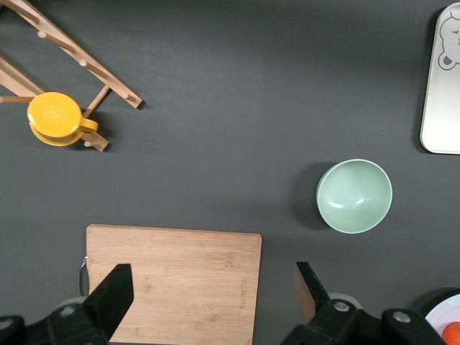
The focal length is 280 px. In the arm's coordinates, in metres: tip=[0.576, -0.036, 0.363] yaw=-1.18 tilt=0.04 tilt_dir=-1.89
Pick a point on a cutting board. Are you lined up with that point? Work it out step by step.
Cutting board: pixel (195, 277)
Spot straight below the gripper: (221, 186)
Error right in the image ≈ -0.054 m
Error up in the image ≈ -0.176 m
Image right, in the arm's axes = (cos(yaw), sin(yaw)) = (cos(-1.18), sin(-1.18)) = (0.381, -0.925)
Image up, in the arm's axes = (-sin(yaw), cos(yaw)) = (0.925, 0.381)
Move = error right × image right + error up × image up = -0.054 × (0.381, -0.925) + (-0.176) × (0.925, 0.381) = (-0.183, -0.017) m
New position = tip + move = (0.576, -0.036) + (-0.183, -0.017) = (0.393, -0.053) m
Length of the move = √((-0.183)² + (-0.017)²) = 0.184 m
Lined up (within 0.02 m)? 0.184 ≥ 0.02, so no
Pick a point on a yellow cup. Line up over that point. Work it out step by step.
Yellow cup: pixel (58, 123)
Spot straight below the gripper: (221, 186)
Error right in the image ≈ -0.234 m
Error up in the image ≈ 0.116 m
Image right, in the arm's axes = (cos(yaw), sin(yaw)) = (cos(-1.18), sin(-1.18)) = (0.381, -0.925)
Image up, in the arm's axes = (-sin(yaw), cos(yaw)) = (0.925, 0.381)
Move = error right × image right + error up × image up = -0.234 × (0.381, -0.925) + 0.116 × (0.925, 0.381) = (0.018, 0.261) m
New position = tip + move = (0.576, -0.036) + (0.018, 0.261) = (0.594, 0.225) m
Length of the move = √(0.018² + 0.261²) = 0.262 m
Lined up to begin with (within 0.02 m)? 0.262 ≥ 0.02, so no
